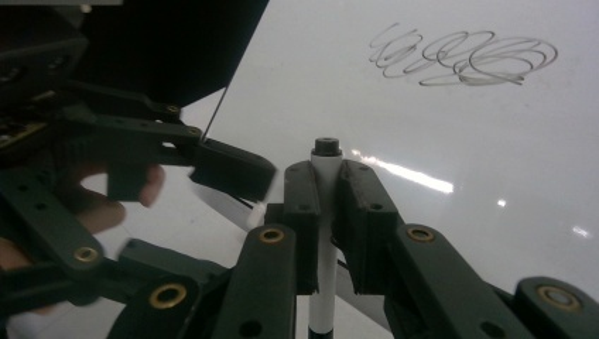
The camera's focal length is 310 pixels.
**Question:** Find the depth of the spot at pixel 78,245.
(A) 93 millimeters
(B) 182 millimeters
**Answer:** (A) 93 millimeters

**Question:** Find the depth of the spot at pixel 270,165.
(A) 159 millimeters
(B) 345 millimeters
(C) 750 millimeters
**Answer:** (A) 159 millimeters

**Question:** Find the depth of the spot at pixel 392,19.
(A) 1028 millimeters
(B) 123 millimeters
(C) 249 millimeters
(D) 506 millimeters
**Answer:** (C) 249 millimeters

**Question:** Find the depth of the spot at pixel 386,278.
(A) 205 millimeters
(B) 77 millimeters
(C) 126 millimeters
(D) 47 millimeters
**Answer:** (B) 77 millimeters

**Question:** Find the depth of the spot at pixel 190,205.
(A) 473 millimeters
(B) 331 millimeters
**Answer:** (B) 331 millimeters

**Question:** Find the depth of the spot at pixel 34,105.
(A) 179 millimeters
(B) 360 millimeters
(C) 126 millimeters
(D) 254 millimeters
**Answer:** (C) 126 millimeters

